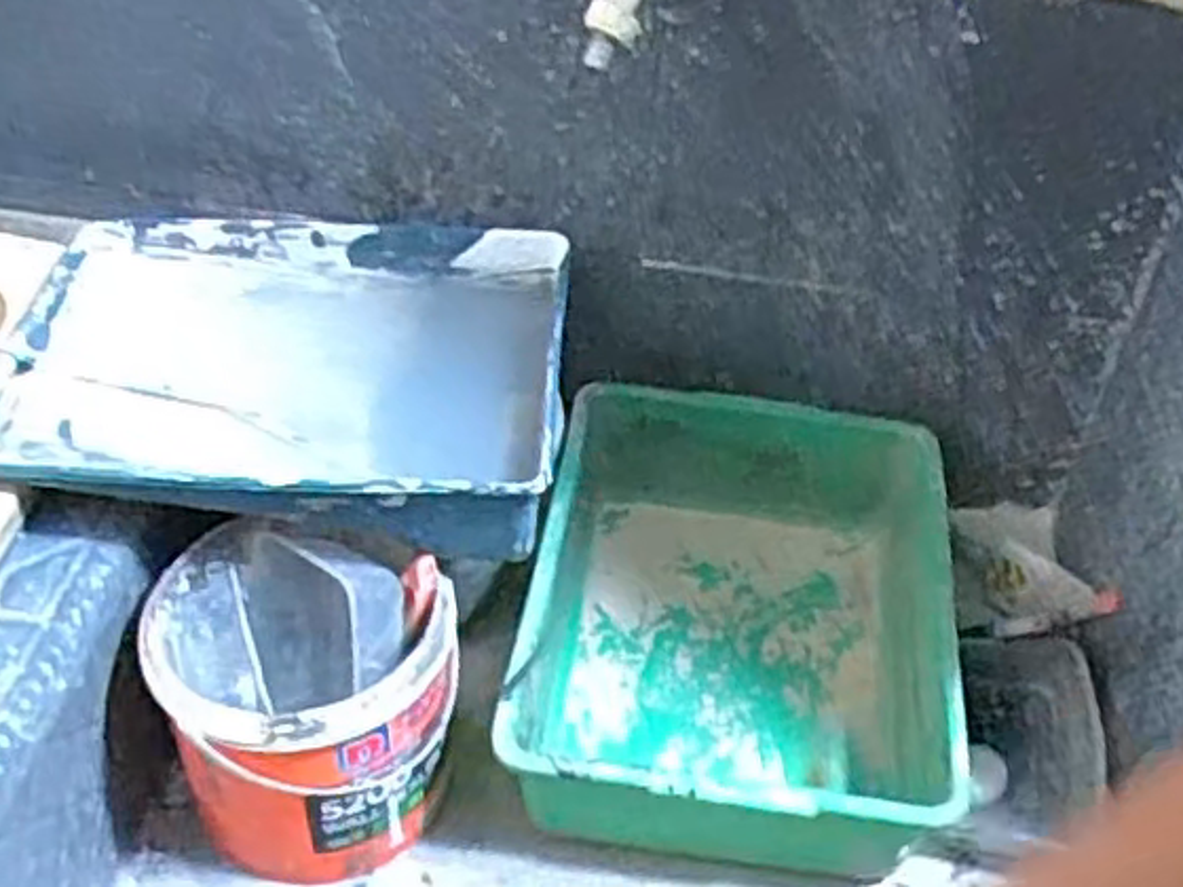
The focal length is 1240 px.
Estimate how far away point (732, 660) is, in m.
0.891
